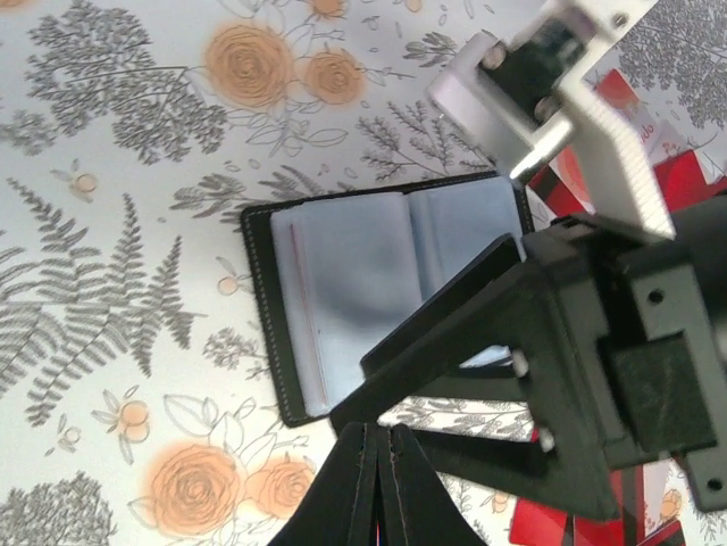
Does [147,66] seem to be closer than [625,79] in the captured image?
Yes

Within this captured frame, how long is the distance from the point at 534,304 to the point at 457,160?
0.166 m

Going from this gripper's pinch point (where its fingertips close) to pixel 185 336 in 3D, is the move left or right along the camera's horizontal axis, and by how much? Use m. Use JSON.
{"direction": "left", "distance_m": 0.082}

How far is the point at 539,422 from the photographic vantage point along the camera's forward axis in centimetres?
12.5

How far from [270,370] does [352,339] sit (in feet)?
0.132

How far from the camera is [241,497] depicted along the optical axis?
22.4 cm

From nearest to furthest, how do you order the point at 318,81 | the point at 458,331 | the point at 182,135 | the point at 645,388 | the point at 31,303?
the point at 645,388 → the point at 458,331 → the point at 31,303 → the point at 182,135 → the point at 318,81

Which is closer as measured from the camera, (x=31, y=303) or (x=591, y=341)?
(x=591, y=341)

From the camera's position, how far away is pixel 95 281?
0.208 m

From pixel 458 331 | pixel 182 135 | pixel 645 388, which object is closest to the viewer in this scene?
pixel 645 388

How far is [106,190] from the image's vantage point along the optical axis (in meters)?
0.211

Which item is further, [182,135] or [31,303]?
[182,135]

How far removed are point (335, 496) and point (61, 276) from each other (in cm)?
18.7

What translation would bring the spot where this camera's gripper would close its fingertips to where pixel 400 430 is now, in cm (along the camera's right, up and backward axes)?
(0.3, 0.6, 0.9)

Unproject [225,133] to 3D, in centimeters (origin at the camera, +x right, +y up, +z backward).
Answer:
(-6.4, 6.5, -22.8)

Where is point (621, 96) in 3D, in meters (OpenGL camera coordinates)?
(0.164, 0.112, -0.306)

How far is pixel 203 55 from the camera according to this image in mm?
227

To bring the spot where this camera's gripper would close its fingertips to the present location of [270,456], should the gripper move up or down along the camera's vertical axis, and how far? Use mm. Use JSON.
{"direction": "down", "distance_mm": 51}

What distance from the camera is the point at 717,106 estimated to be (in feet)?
1.104

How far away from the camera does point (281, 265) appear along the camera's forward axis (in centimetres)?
22.6

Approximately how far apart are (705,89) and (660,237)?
0.986 ft

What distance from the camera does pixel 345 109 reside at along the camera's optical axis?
0.814 ft

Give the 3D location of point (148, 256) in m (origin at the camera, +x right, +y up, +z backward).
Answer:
(-0.094, 0.007, -0.215)

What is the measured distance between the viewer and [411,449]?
7.8cm

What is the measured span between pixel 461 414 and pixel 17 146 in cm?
24.0

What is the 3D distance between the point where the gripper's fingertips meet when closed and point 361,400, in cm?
5.3

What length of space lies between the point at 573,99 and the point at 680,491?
301 millimetres
